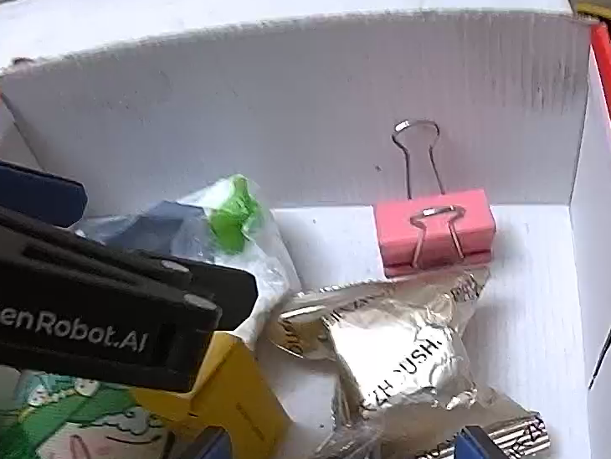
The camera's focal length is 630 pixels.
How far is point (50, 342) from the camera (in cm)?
9.8
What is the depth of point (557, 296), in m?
0.267
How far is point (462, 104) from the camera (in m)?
0.251
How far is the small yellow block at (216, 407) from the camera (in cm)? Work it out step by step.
Physical size: about 3.2 cm
Edges: (195, 435), (255, 360)
Size in pixels = sqrt((255 - 195)^2 + (435 - 360)^2) = 96 px
Depth = focal length * physical size / size in pixels = 630 * 3.2 / 96 = 21.0 cm
